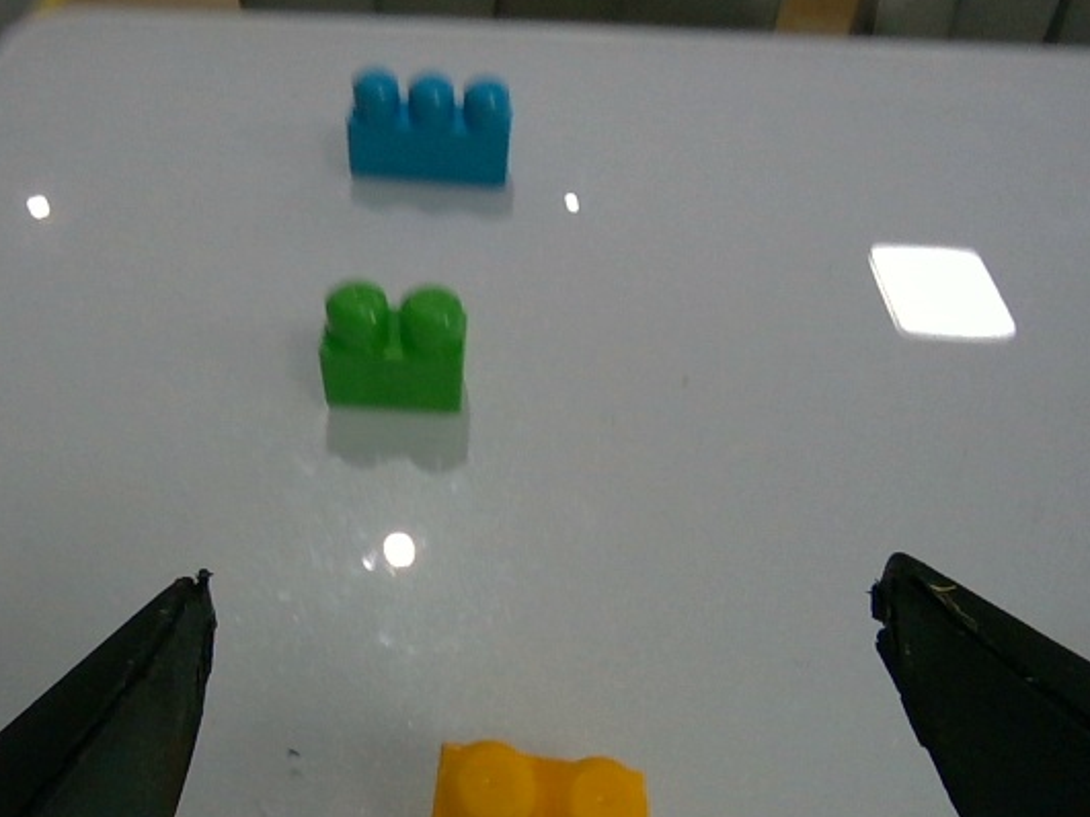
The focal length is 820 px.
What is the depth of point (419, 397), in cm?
37.7
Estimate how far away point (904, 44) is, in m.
0.726
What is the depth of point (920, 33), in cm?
74.1
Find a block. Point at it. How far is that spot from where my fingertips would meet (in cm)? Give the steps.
Where the fingertips would meet: pixel (521, 564), depth ~ 10.2 cm
Block: pixel (419, 138), depth ~ 48.1 cm
Ahead = object depth - fingertip depth = 48.1 - 10.2 = 37.9 cm
Right of the fingertips ~ -2.6 cm
Down from the fingertips ~ -17.0 cm
Straight-line distance = sqrt(ahead**2 + right**2 + down**2) = sqrt(37.9**2 + (-2.6)**2 + (-17.0)**2) = 41.6 cm
